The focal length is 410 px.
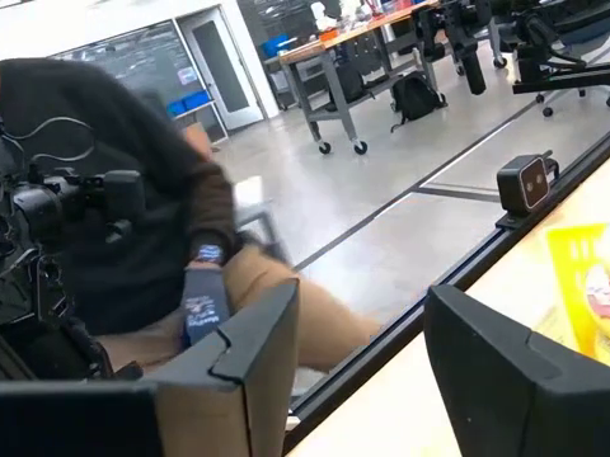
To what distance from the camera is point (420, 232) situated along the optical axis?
7.072 ft

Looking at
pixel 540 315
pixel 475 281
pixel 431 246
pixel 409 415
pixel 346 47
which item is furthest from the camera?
pixel 346 47

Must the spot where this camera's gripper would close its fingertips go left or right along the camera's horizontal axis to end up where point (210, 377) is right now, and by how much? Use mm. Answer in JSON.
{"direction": "left", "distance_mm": 30}

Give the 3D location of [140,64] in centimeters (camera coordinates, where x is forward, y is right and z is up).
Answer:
(525.2, -205.2, 206.3)

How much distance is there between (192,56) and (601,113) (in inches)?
190.63

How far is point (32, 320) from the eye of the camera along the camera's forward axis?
38.6cm

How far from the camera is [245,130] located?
19.638 ft

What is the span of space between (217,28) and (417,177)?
4044mm

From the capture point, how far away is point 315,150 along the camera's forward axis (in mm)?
4442

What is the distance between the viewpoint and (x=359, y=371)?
0.321 m

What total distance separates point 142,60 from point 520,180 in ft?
18.859

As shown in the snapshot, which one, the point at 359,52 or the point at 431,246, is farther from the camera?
the point at 359,52

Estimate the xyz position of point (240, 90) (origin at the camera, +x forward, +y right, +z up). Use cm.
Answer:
(577.5, -88.2, 191.8)

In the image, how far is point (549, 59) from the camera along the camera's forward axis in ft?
2.514

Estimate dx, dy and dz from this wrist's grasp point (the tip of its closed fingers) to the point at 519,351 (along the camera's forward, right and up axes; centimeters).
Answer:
(-4.3, 1.8, -0.2)

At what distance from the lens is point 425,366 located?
305 millimetres

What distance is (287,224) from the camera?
2.931 metres

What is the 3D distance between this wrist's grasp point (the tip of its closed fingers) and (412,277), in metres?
1.808

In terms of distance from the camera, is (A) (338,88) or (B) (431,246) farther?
(A) (338,88)

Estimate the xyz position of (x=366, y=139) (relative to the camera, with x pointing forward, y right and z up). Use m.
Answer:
(4.141, 0.628, 0.907)

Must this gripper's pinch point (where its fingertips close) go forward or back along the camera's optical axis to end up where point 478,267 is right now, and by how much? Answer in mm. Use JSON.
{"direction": "forward", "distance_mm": 275}

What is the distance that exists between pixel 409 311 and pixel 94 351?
1.076 ft

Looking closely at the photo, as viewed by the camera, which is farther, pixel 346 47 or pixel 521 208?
pixel 346 47

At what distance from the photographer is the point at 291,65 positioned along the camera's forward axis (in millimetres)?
3663

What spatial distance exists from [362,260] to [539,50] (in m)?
1.472

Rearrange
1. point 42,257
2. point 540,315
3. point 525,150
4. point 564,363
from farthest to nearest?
point 525,150, point 42,257, point 540,315, point 564,363

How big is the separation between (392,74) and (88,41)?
354.8cm
